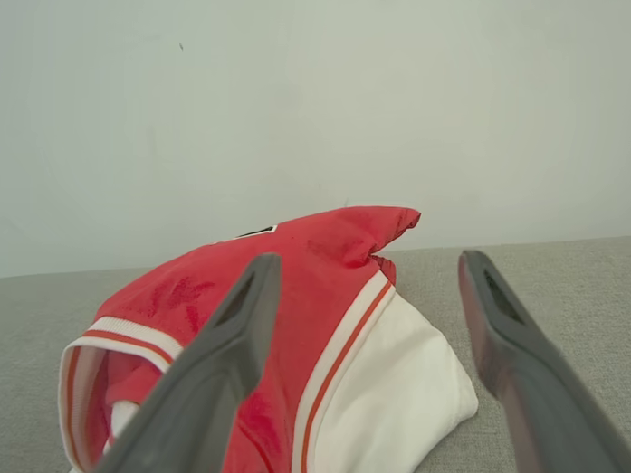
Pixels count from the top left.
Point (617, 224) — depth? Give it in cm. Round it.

56 centimetres.

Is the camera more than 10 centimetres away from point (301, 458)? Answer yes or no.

Yes.

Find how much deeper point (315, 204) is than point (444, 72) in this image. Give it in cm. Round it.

11 centimetres.

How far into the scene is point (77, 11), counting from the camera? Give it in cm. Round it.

66 centimetres.

